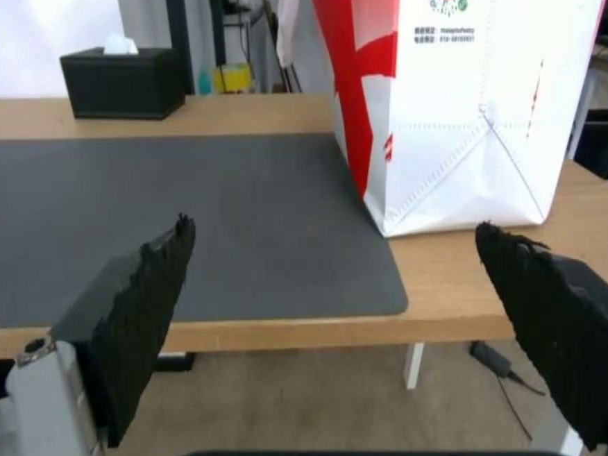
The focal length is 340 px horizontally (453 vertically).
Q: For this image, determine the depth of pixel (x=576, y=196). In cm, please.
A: 45.3 centimeters.
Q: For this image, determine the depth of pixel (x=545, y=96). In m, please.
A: 0.341 meters.
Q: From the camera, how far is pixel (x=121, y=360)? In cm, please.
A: 8.0 centimeters.
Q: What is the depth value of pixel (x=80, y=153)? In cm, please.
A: 57.7 centimeters.
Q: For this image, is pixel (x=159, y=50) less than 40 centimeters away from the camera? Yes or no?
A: No.
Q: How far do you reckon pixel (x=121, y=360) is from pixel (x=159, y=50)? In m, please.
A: 0.786 meters.
